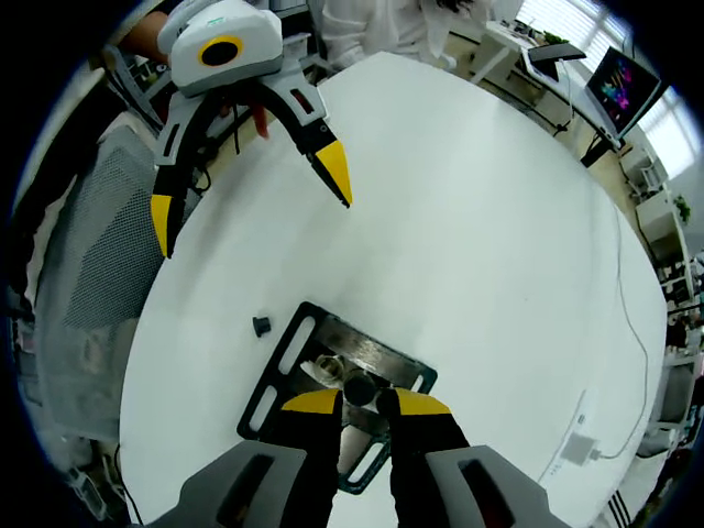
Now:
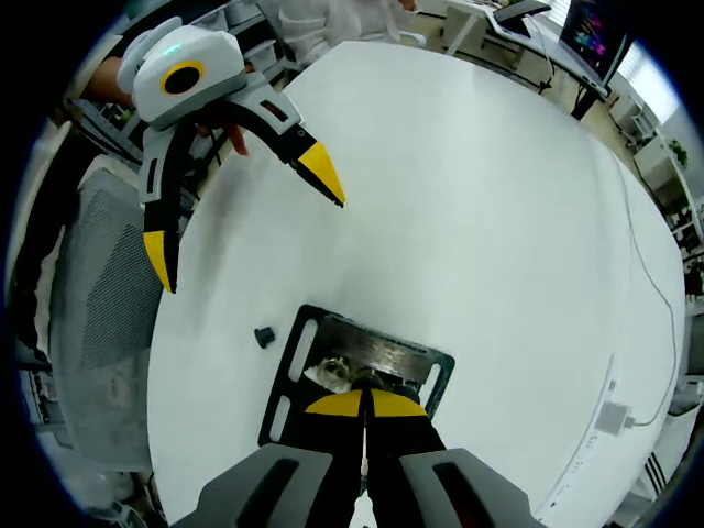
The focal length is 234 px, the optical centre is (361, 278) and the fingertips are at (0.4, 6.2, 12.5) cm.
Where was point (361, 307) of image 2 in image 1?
[358, 310]
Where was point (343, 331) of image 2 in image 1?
[342, 332]
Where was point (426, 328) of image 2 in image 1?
[415, 338]
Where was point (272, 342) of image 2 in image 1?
[268, 332]
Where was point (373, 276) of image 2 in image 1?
[371, 281]
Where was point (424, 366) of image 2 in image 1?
[412, 375]
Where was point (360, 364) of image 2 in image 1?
[354, 364]
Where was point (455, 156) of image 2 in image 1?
[463, 180]
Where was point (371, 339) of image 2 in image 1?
[367, 342]
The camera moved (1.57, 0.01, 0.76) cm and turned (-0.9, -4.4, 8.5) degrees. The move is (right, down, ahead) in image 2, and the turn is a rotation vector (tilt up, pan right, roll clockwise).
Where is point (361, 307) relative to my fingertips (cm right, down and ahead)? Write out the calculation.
In image 1: (358, 310)
Lens distortion: small
Corrected for the turn = (358, 310) rotated by (0.9, 4.4, -8.5) degrees = (380, 305)
Parallax in x = 380 − 361 = 19 px
Pixels from centre = 380 − 361 = 19 px
Depth = (focal length × move right − pixels from centre × move ahead) ÷ parallax = (234 × 1.57 − 19 × 0.76) ÷ 19 = (367.38 − 14.44) ÷ 19 = 352.94 ÷ 19 = 18.6 cm
Right of the camera = (x − centre x) × depth ÷ focal length = (361 − 361) × 18.6 ÷ 234 = 0.0 cm
Down from the camera = (y − centre y) × depth ÷ focal length = (307 − 278) × 18.6 ÷ 234 = 2.3 cm
Offset = (right, down, depth) − fingertips = (0.0, 2.3, 18.6) − (0.4, 6.2, 12.5) = (-0.4, -3.9, 6.1) cm
Between the fingers? no
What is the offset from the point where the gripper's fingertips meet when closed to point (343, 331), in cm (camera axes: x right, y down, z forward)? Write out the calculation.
In image 1: (342, 332)
Lens distortion: small
Corrected for the turn = (342, 332) rotated by (0.9, 4.4, -8.5) degrees = (368, 329)
Parallax in x = 368 − 343 = 25 px
Pixels from centre = 368 − 361 = 7 px
Depth = (focal length × move right − pixels from centre × move ahead) ÷ parallax = (234 × 1.57 − 7 × 0.76) ÷ 25 = (367.38 − 5.32) ÷ 25 = 362.06 ÷ 25 = 14.5 cm
Right of the camera = (x − centre x) × depth ÷ focal length = (343 − 361) × 14.5 ÷ 234 = -1.1 cm
Down from the camera = (y − centre y) × depth ÷ focal length = (331 − 278) × 14.5 ÷ 234 = 3.3 cm
Offset = (right, down, depth) − fingertips = (-1.1, 3.3, 14.5) − (0.4, 6.2, 12.5) = (-1.5, -2.9, 2.0) cm
Between the fingers? no
